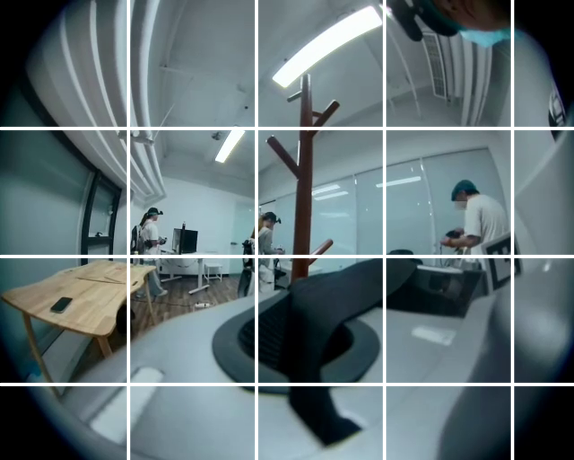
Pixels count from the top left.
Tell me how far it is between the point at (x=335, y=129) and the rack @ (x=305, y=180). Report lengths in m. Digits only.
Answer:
3.44
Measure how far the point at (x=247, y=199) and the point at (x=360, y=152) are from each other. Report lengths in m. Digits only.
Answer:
3.58
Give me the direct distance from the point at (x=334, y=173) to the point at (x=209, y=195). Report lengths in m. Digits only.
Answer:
3.45
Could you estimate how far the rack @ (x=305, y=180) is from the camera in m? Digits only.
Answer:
0.26
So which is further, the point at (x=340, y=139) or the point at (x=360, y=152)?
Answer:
point at (x=340, y=139)
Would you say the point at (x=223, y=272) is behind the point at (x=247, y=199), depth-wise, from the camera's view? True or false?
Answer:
False
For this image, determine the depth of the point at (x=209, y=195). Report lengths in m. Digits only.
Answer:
3.62
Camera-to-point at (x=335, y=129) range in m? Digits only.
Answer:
2.69
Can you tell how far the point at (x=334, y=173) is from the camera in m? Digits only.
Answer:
2.59
